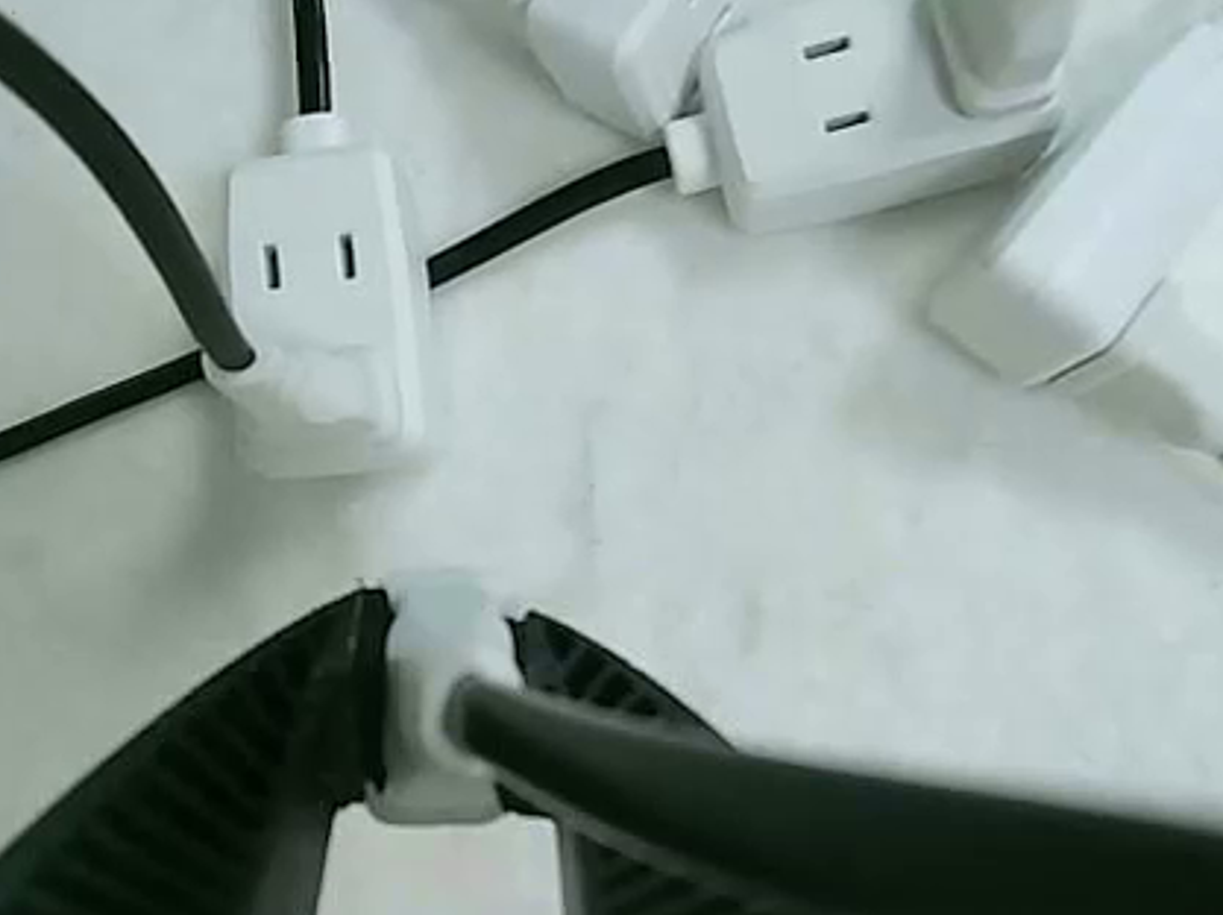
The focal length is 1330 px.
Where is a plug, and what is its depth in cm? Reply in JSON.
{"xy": [327, 285], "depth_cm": 20.3}
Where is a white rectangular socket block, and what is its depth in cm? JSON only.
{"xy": [828, 118], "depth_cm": 20.1}
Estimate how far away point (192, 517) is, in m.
0.23
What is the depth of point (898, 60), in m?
0.20
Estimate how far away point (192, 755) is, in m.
0.11
